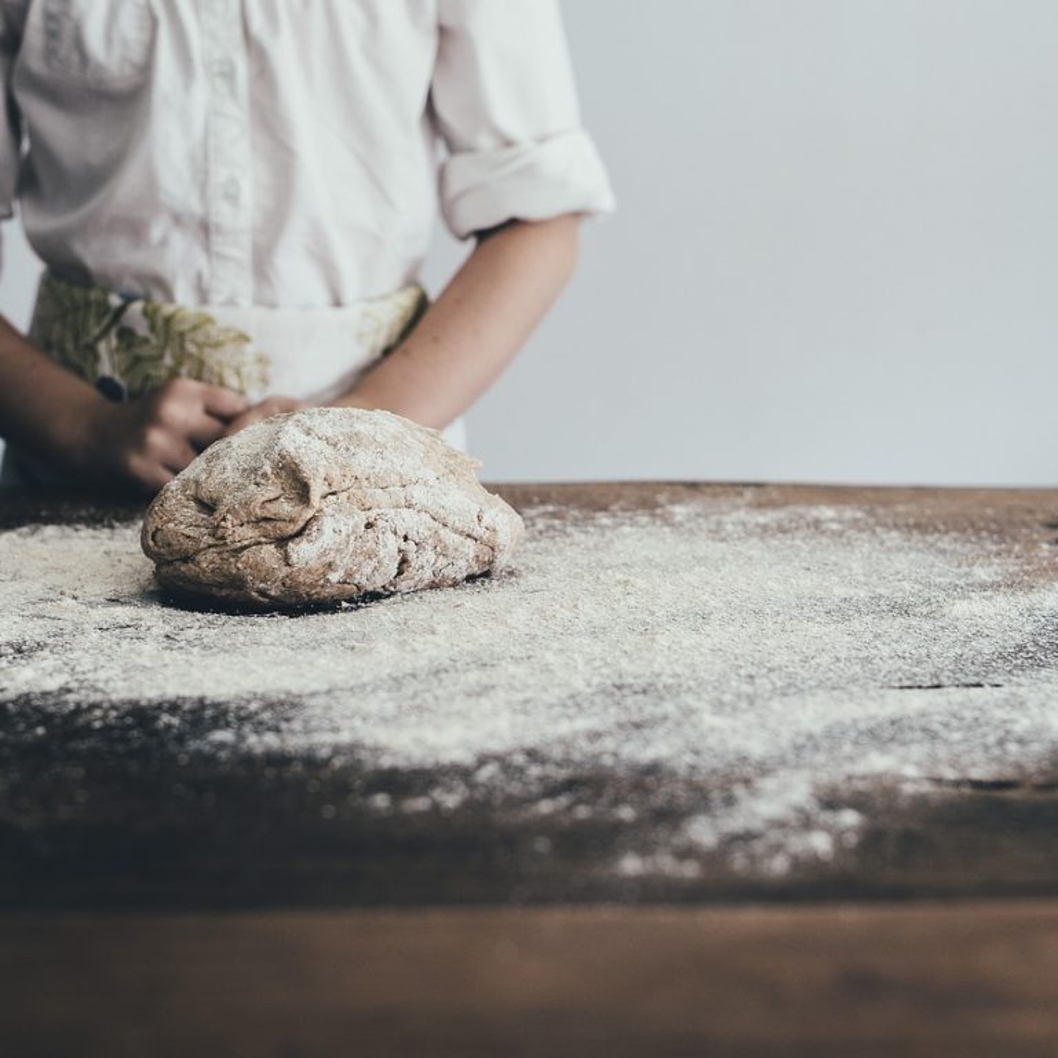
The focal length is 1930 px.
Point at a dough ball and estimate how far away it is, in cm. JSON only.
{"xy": [327, 513], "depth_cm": 121.3}
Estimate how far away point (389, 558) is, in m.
1.233
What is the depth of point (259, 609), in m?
1.218
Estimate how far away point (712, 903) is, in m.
0.892
